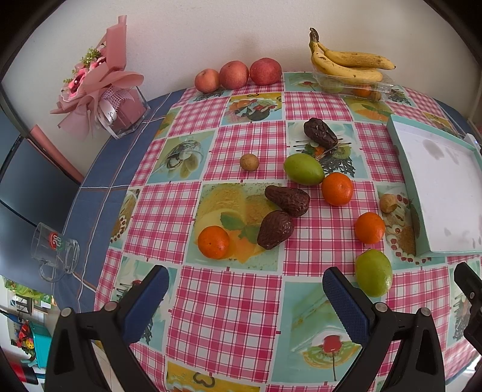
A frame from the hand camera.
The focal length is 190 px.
Input: Suppose two copies of the round orange fruit at x=337, y=187 slid sideways at the same speed in opposite directions. Which way, left or right, is the one that exits the photo last going?
Output: left
Input: If a curtain were drawn across the photo starting from the left edge, would the round orange fruit at x=337, y=187 be hidden before the centre is?
Output: no
